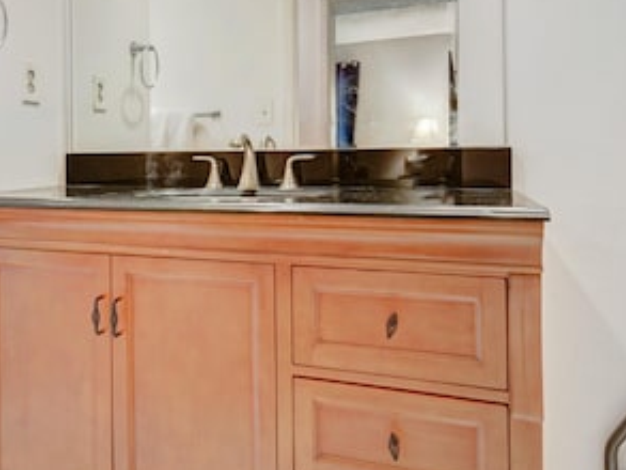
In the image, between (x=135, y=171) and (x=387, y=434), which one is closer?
(x=387, y=434)

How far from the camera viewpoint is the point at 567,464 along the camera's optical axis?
70.4 inches

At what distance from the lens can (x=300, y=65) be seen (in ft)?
6.10

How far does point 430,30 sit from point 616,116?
1.59 ft

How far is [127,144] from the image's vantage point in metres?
1.97

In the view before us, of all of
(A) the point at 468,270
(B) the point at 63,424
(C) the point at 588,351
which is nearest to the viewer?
(A) the point at 468,270

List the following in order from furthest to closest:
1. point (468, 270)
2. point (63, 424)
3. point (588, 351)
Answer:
point (588, 351) → point (63, 424) → point (468, 270)

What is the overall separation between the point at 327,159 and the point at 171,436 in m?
0.89

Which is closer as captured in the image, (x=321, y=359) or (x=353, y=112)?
(x=321, y=359)

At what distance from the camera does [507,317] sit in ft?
4.04

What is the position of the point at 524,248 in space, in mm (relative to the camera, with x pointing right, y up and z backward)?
(350, -16, -1213)

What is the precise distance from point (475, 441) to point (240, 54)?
1212mm

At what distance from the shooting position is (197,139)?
1.95 metres

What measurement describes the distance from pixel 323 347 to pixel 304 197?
0.42 metres

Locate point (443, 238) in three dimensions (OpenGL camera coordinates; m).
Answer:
(0.22, 0.00, -1.23)

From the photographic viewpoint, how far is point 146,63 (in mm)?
1931

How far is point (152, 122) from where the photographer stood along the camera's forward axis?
1.95m

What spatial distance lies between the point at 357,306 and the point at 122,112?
1.11 metres

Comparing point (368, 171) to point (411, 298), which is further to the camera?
point (368, 171)

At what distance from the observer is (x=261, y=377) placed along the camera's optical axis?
1342 mm

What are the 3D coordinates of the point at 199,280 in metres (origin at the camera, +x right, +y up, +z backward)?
(-0.25, -0.10, -1.35)

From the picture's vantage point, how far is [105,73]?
1.94 meters

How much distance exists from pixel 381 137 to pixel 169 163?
659 millimetres
